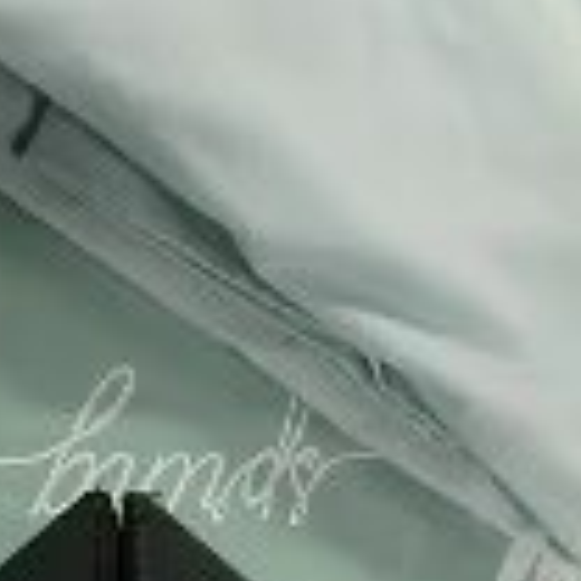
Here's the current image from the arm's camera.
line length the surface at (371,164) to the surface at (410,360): 0.059 m
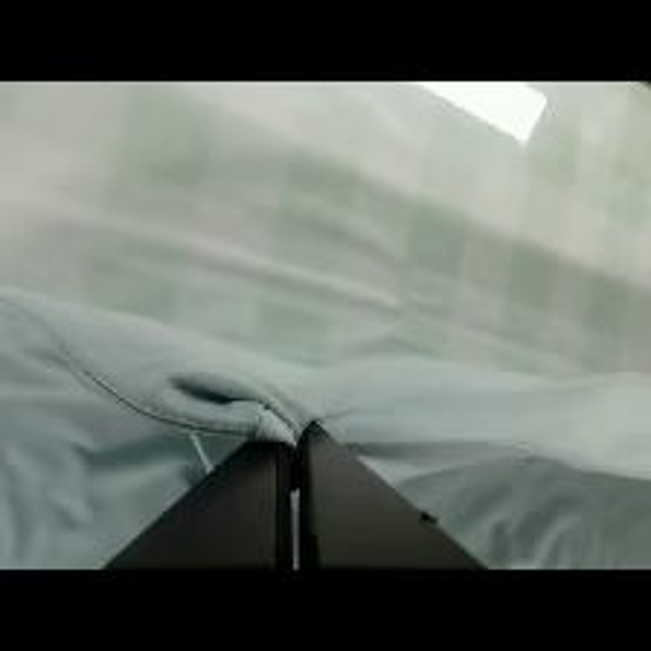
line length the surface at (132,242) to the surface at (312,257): 0.084 m
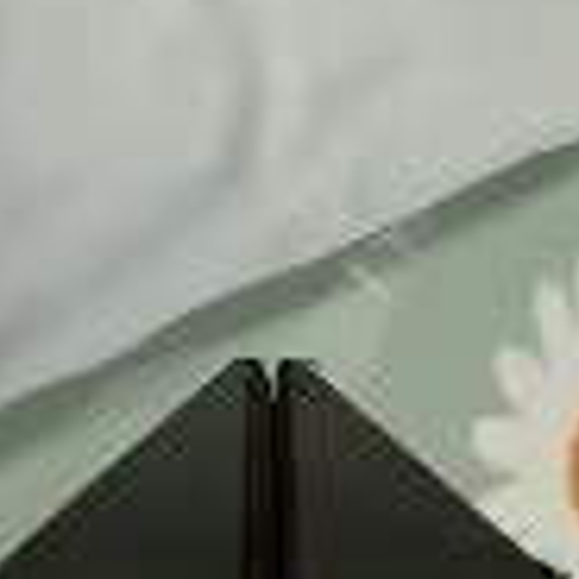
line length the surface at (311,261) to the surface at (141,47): 0.067 m
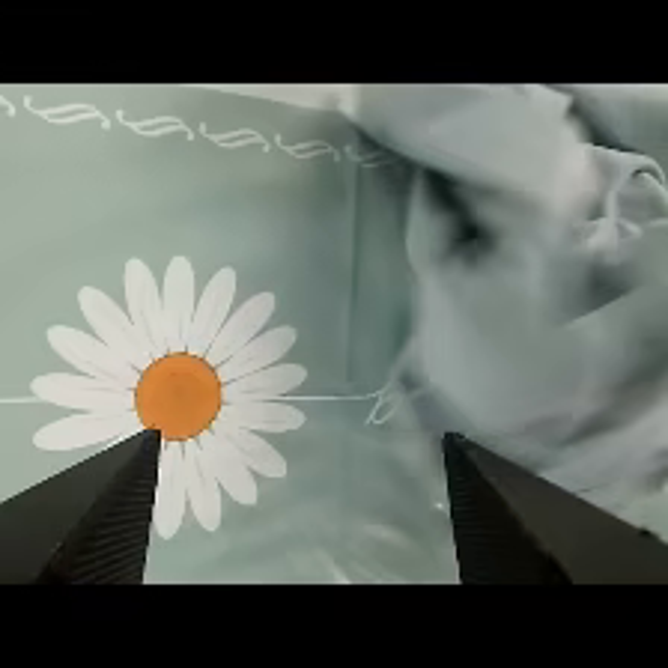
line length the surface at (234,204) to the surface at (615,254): 0.219 m
